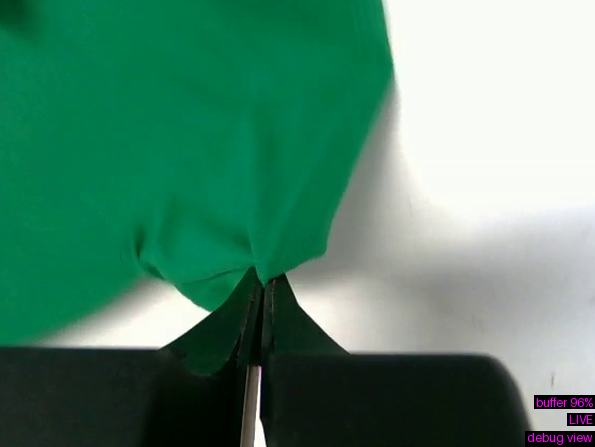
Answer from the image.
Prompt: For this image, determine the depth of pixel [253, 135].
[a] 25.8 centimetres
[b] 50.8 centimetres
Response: a

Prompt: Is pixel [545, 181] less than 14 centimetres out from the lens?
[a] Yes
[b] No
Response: b

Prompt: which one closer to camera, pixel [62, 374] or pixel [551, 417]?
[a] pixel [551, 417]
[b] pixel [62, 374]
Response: b

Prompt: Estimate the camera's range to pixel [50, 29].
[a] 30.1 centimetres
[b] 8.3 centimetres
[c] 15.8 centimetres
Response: a

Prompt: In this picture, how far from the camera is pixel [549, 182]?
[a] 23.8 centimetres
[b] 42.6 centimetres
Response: a

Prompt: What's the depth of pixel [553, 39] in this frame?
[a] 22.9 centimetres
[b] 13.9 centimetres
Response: a

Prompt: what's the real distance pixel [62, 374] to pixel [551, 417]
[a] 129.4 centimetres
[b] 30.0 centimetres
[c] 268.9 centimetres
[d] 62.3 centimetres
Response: b

